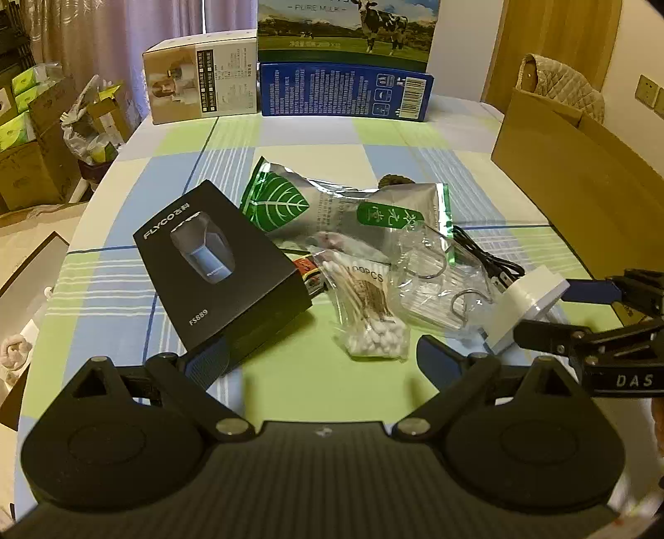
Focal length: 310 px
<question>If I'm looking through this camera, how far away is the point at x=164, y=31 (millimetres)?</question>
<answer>963mm</answer>
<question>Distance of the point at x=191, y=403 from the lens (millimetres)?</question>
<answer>67mm</answer>
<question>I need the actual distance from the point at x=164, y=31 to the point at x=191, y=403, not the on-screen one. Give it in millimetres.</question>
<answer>1562mm</answer>
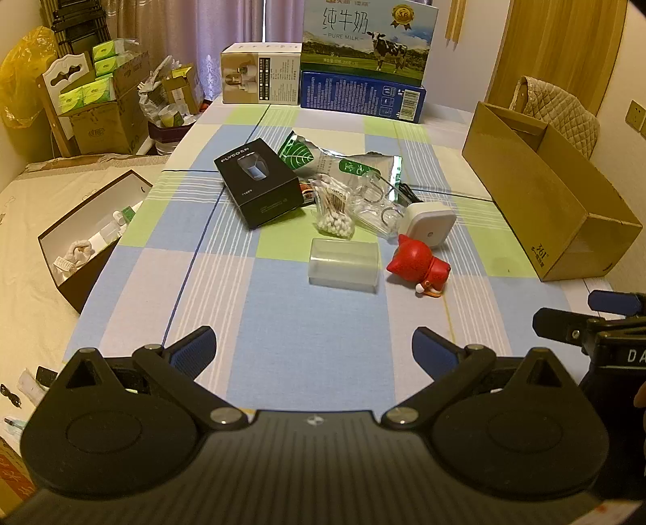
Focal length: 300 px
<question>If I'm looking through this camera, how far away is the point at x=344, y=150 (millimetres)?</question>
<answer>515mm</answer>
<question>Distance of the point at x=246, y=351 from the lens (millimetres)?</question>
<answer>263mm</answer>
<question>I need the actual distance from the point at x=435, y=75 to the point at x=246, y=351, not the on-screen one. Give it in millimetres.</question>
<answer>1386mm</answer>
